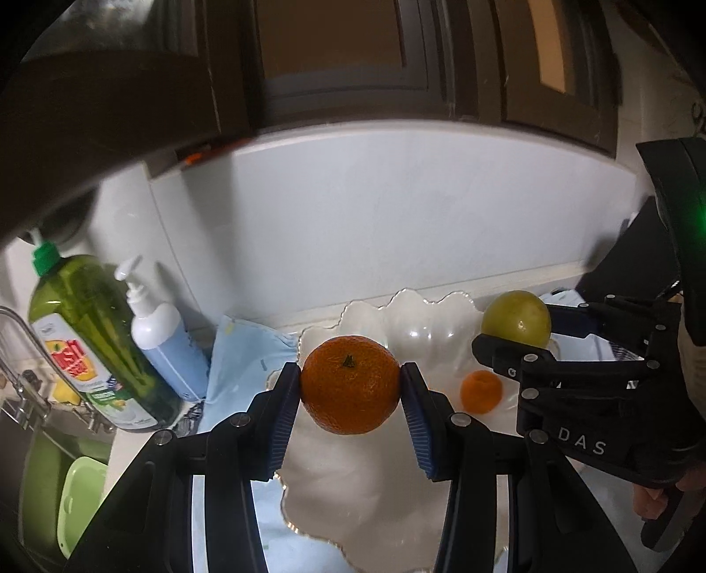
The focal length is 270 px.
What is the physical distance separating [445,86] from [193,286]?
1.422ft

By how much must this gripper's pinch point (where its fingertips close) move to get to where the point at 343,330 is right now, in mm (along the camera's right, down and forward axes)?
(-6, -1, 161)

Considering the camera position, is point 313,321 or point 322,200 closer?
point 322,200

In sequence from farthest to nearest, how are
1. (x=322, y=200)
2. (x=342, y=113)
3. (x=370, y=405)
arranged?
(x=342, y=113), (x=322, y=200), (x=370, y=405)

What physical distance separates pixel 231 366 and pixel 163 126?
261 millimetres

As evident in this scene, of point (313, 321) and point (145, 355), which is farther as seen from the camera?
point (313, 321)

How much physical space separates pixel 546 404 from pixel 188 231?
0.982 ft

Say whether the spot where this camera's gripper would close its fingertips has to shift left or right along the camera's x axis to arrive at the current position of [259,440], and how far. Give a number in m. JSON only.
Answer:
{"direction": "left", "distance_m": 0.026}

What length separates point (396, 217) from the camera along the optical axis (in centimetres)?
26.5

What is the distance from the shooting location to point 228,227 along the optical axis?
23.8cm

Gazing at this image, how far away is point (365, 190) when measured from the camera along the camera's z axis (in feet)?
0.80

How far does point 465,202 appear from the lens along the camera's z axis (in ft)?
0.87

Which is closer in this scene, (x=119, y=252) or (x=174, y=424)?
(x=119, y=252)

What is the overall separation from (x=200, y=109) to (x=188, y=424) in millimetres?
316

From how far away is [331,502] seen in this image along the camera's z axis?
0.17 metres

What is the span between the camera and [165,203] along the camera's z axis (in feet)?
0.68

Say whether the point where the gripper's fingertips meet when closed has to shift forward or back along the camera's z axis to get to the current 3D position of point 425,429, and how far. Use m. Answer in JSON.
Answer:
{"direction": "back", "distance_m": 0.057}

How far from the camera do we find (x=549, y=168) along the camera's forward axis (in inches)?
9.66

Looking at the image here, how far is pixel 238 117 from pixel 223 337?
0.778ft

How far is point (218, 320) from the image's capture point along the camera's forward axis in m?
0.30

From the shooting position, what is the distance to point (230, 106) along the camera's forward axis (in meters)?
0.18

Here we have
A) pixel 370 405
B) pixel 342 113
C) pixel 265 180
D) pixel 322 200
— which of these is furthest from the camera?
pixel 342 113

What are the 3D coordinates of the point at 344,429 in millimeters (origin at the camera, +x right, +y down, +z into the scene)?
(-2, 54, 104)

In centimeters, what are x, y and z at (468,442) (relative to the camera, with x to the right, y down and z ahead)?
(3.3, 4.0, 6.3)

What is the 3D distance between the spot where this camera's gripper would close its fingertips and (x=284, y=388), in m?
0.04

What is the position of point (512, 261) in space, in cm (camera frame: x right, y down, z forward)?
(22.9, -5.4, 32.8)

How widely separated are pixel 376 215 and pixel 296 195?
8.1 centimetres
